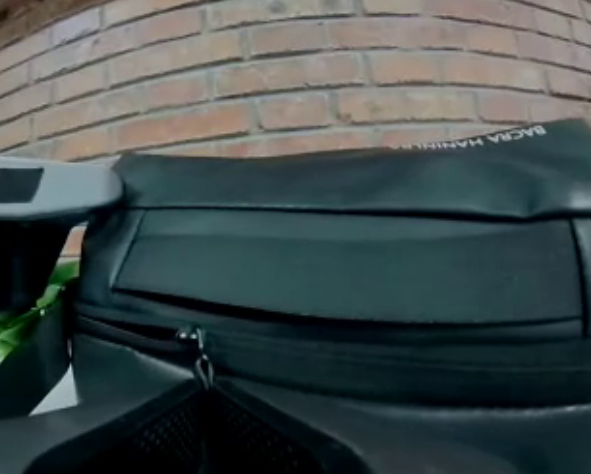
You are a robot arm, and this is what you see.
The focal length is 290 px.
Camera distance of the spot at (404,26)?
41.2 cm
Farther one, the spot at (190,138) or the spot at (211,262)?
the spot at (190,138)
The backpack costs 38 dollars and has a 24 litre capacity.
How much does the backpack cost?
38 dollars
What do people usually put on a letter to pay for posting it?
A postage stamp
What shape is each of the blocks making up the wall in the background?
Rectangular
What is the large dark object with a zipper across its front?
It looks like a black bag with a zipped pocket.
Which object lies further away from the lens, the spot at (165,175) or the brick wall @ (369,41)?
the brick wall @ (369,41)
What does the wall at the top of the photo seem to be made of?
Bricks and mortar
